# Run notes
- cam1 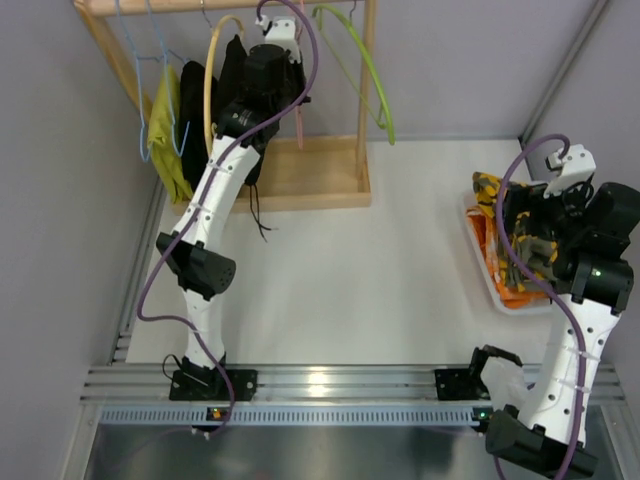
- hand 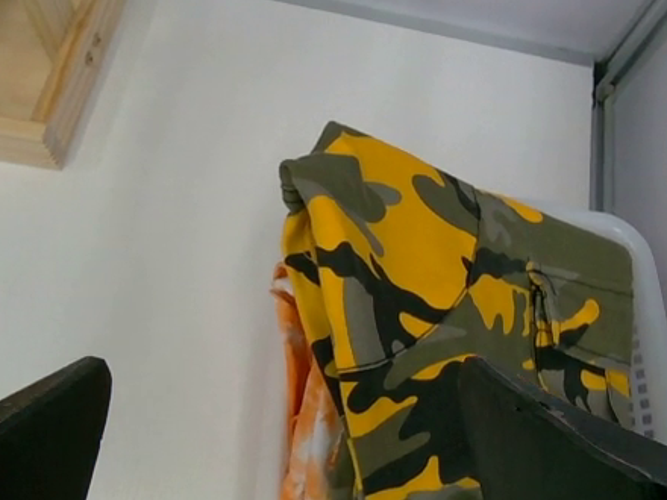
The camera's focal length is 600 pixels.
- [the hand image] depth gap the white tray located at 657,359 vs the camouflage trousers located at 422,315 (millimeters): 123
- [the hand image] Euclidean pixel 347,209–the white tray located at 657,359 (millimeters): 267
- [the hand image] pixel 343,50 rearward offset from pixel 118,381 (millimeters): 173
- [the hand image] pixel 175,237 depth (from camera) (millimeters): 517
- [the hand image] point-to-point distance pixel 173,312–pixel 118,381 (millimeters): 70
